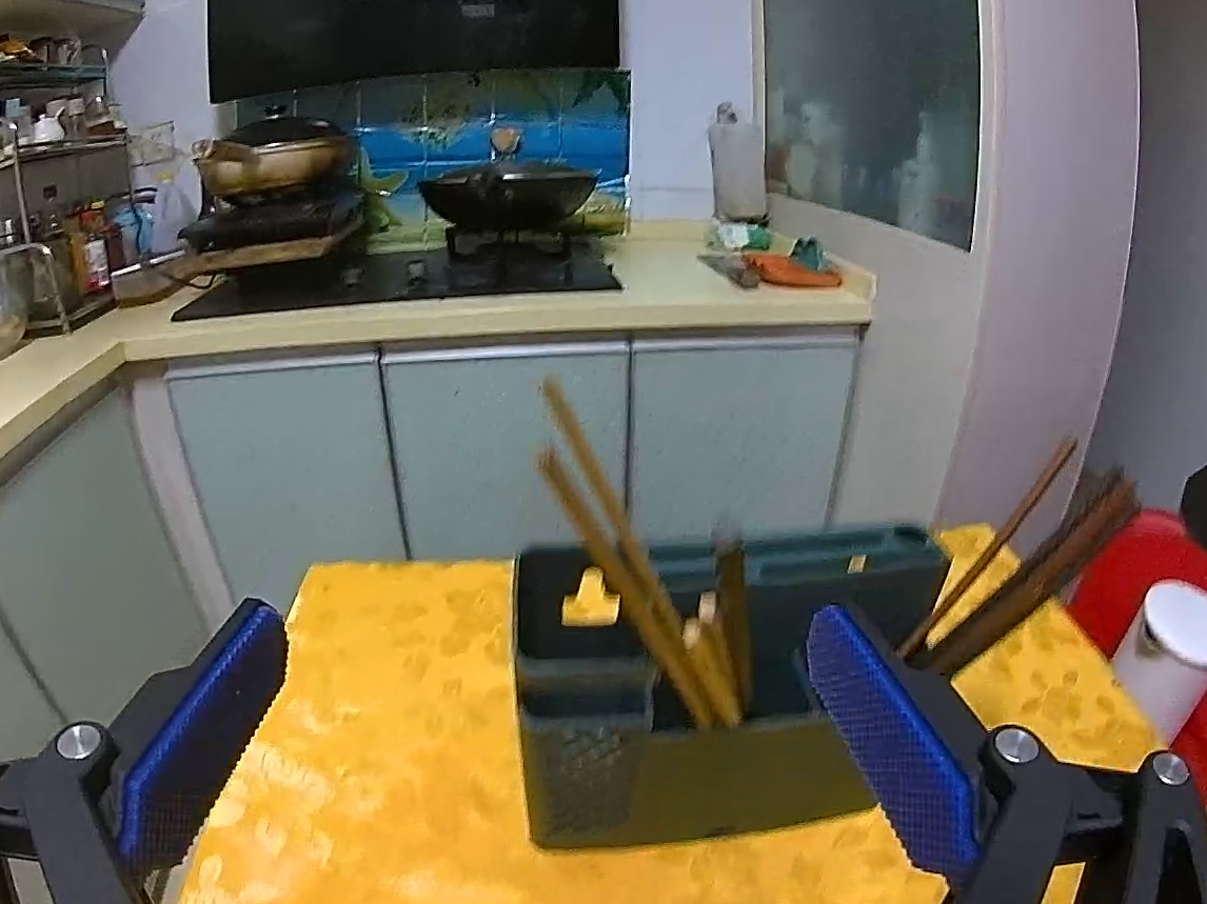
* **the wok seen at <500, 197> estimated length:** 28 cm.
* **the wok seen at <500, 197> → the stove seen at <477, 263> length:** 19 cm.
* **the dark green holder camera range:** 26 cm.
* **lens-to-stove seen at <477, 263> distance:** 113 cm.
